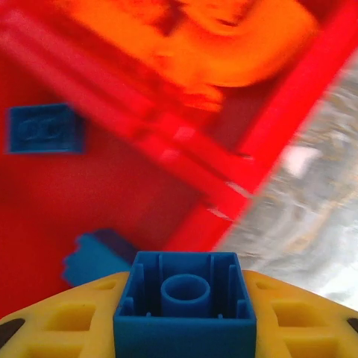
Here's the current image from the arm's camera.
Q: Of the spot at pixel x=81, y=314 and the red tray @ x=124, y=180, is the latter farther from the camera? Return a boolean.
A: True
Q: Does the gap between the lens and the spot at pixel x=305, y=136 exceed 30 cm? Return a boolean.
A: False
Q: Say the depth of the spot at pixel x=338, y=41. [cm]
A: 13.9
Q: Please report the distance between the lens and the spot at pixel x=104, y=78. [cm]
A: 12.4
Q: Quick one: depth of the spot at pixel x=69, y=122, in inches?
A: 7.5
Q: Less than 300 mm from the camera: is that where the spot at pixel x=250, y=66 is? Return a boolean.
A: True
